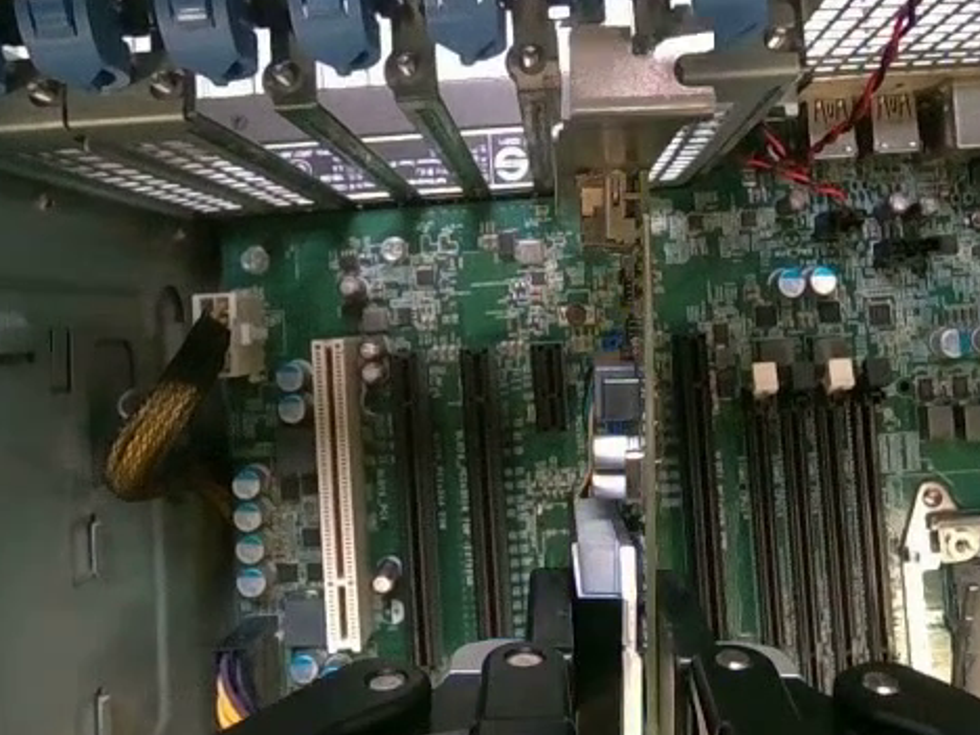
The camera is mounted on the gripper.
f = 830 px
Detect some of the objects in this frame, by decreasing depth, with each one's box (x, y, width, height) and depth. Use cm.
black memory slot: [461, 350, 52, 287], 24.0 cm
black memory slot: [389, 352, 53, 316], 24.0 cm
black memory slot: [530, 343, 37, 90], 23.9 cm
black memory slot: [672, 335, 55, 302], 23.8 cm
black memory slot: [815, 394, 41, 284], 23.8 cm
black memory slot: [748, 398, 41, 245], 23.8 cm
black memory slot: [781, 400, 50, 289], 23.7 cm
black memory slot: [848, 394, 42, 270], 23.5 cm
white PCI slot: [312, 339, 61, 314], 23.1 cm

